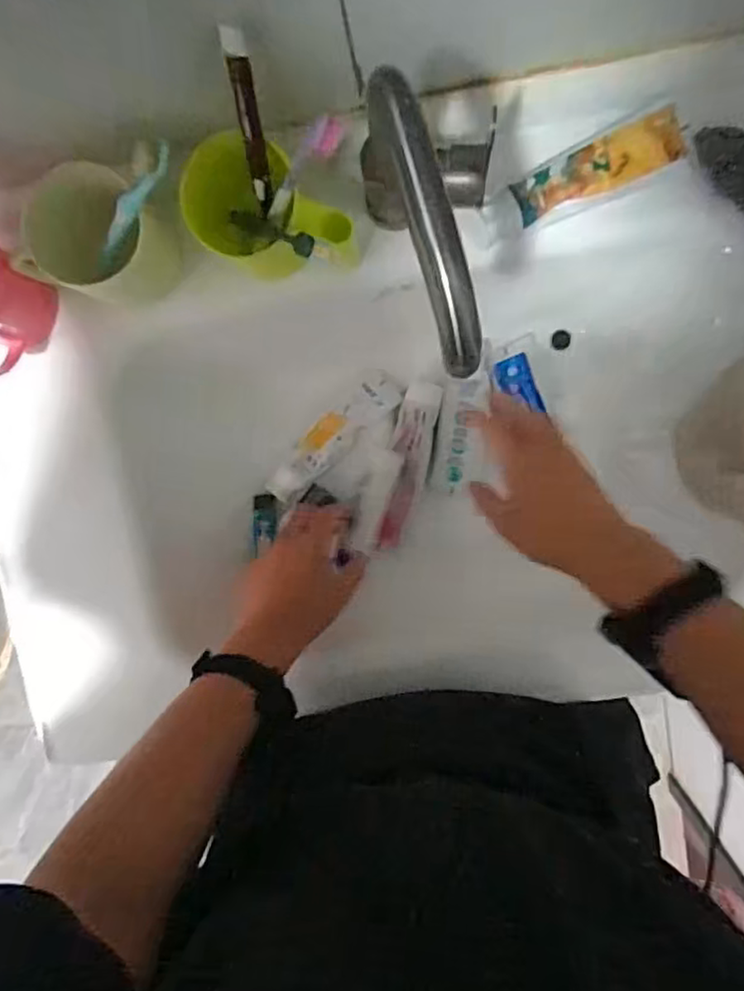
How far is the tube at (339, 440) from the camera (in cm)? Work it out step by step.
Edge pixels: (266, 492), (395, 379)
True size ≈ 17.5 cm
Size in the image = √((395 - 266)² + (492 - 379)²) = 171 px
Focal length ≈ 660 px
Depth = focal length · true size / size in the image = 660 · 17.5 / 171 = 67.5 cm
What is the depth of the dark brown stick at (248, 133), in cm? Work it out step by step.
Edge pixels: (227, 25), (269, 212)
True size ≈ 12.3 cm
Size in the image = √((269 - 227)² + (212 - 25)²) = 192 px
Depth = focal length · true size / size in the image = 660 · 12.3 / 192 = 42.3 cm
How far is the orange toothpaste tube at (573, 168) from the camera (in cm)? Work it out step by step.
Edge pixels: (491, 228), (681, 124)
True size ≈ 16.6 cm
Size in the image = √((681 - 491)² + (228 - 124)²) = 217 px
Depth = focal length · true size / size in the image = 660 · 16.6 / 217 = 50.5 cm
